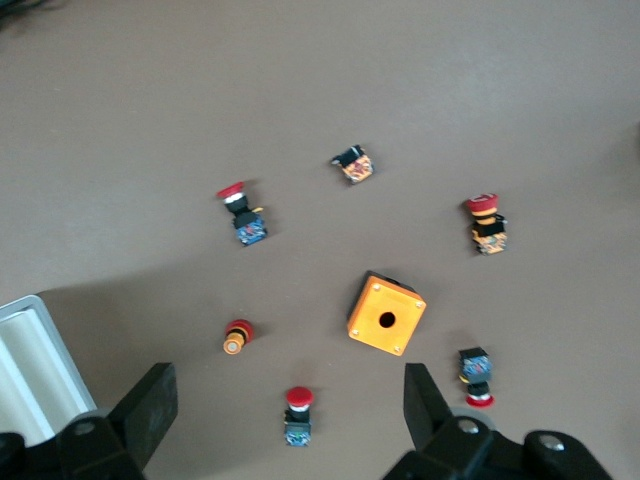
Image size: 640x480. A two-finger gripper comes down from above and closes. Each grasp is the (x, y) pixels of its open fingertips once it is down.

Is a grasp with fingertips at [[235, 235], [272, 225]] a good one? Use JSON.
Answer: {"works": true}

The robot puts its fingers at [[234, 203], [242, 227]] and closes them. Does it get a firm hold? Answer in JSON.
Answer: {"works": false, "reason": "too_narrow"}

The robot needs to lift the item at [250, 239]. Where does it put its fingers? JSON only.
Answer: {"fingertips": [[227, 221], [264, 204]]}

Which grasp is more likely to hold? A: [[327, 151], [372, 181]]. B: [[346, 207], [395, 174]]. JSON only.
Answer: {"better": "A", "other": "misses"}

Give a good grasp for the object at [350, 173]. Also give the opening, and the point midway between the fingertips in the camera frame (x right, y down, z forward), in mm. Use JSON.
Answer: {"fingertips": [[351, 137], [353, 189]], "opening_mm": 65, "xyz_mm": [38, -104, 498]}

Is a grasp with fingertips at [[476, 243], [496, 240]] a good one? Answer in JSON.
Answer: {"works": false, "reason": "too_narrow"}

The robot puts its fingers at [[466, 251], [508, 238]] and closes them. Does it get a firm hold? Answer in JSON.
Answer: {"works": true}

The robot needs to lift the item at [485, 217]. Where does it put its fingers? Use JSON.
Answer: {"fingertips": [[455, 224], [513, 214]]}

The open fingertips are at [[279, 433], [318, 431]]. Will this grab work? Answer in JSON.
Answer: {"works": true}

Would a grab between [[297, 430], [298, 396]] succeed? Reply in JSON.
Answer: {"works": false, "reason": "too_narrow"}

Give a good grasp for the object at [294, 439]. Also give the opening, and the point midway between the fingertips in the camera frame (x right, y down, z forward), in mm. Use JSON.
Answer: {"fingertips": [[278, 412], [317, 414]], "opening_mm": 57, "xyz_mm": [-36, 249, 568]}

